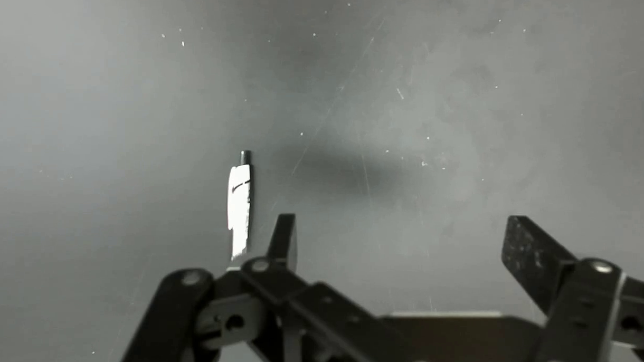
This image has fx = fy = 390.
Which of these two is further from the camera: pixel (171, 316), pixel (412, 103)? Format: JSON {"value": "pixel (412, 103)"}
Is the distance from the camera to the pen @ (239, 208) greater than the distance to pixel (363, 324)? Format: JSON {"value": true}
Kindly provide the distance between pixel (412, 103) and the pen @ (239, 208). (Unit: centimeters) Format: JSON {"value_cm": 14.2}
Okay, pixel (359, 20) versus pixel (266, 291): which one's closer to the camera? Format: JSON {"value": "pixel (266, 291)"}
